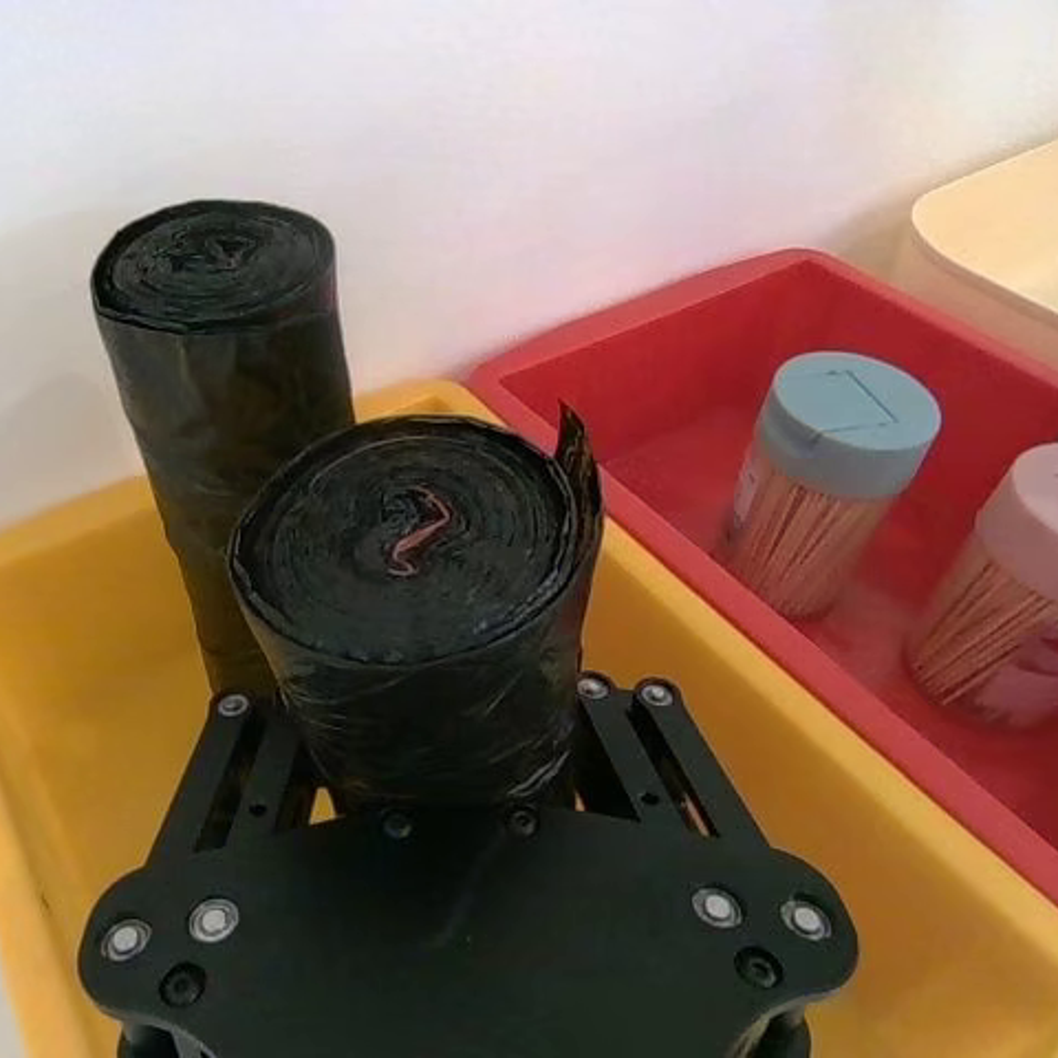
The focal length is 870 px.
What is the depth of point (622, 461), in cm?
36.1
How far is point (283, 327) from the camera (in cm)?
14.9
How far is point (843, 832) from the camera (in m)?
0.183
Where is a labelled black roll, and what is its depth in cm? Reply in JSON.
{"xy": [413, 560], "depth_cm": 11.0}
